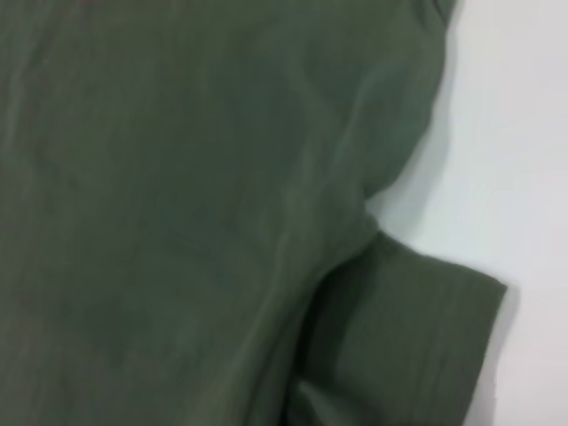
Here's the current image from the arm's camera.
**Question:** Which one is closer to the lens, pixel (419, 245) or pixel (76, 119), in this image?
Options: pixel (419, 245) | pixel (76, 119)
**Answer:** pixel (419, 245)

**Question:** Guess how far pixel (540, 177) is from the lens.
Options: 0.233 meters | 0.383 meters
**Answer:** 0.233 meters

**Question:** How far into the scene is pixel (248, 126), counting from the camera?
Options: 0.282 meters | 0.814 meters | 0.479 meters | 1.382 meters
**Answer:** 0.282 meters

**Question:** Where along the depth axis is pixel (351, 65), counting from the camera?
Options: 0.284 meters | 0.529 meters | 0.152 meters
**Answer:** 0.284 meters

